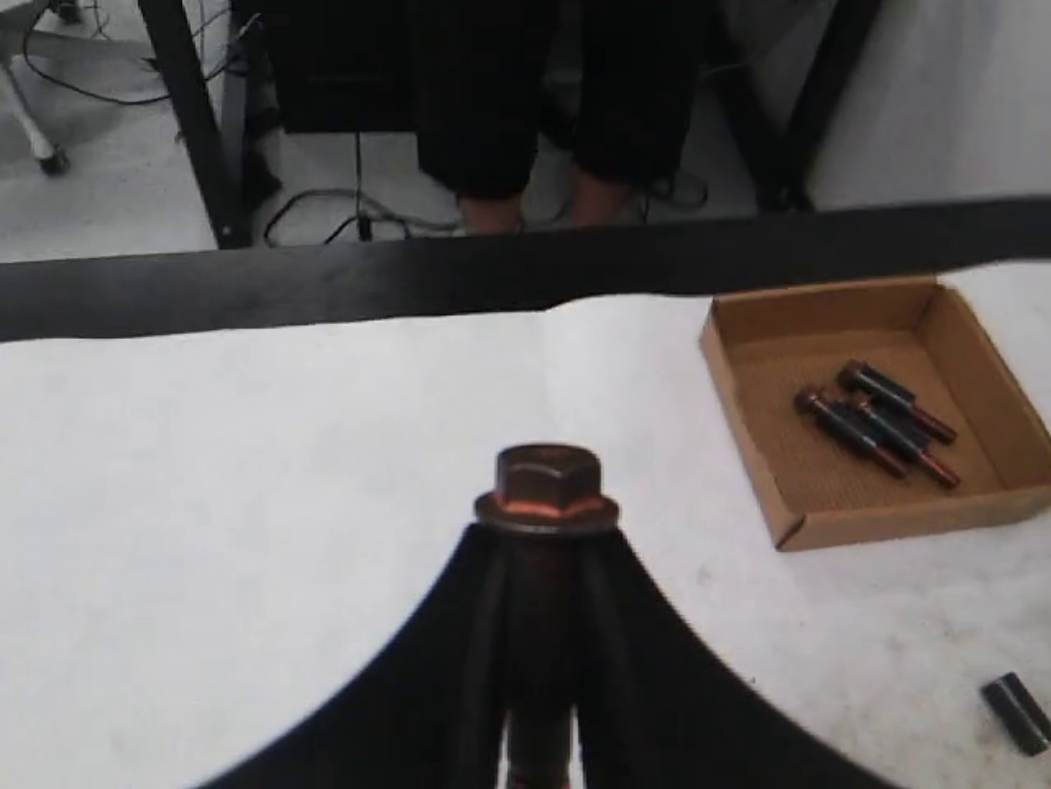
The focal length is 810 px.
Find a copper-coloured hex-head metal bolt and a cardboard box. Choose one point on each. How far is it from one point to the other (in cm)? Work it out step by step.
Copper-coloured hex-head metal bolt: pixel (549, 484), depth ≈ 10.6 cm
Cardboard box: pixel (775, 341), depth ≈ 52.8 cm
Difference across the image ≈ 16.1 cm
Depth difference = 52.8 - 10.6 = 42.2 cm
Total distance = √(difference across the image² + depth difference²) = √(16.1² + 42.2²) = 45.2 cm
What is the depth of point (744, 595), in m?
0.419
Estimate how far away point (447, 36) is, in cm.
90.9
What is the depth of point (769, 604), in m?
0.418
